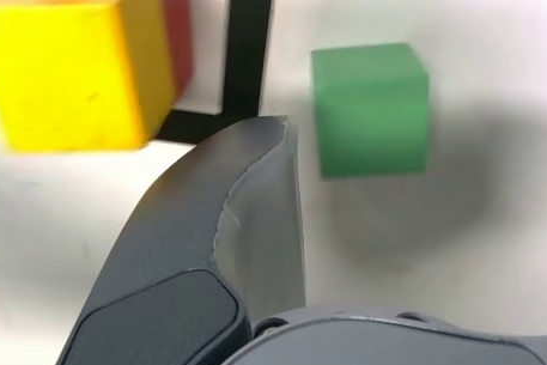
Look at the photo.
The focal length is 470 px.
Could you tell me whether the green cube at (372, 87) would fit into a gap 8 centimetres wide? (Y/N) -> Y
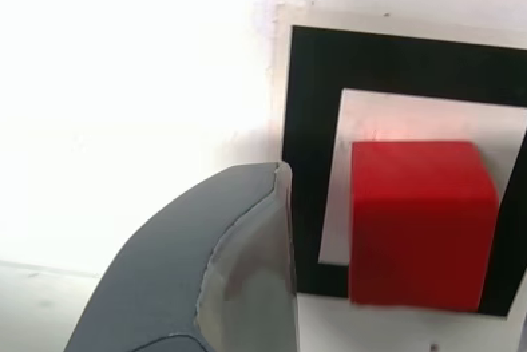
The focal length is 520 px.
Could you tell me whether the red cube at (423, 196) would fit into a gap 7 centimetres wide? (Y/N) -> Y
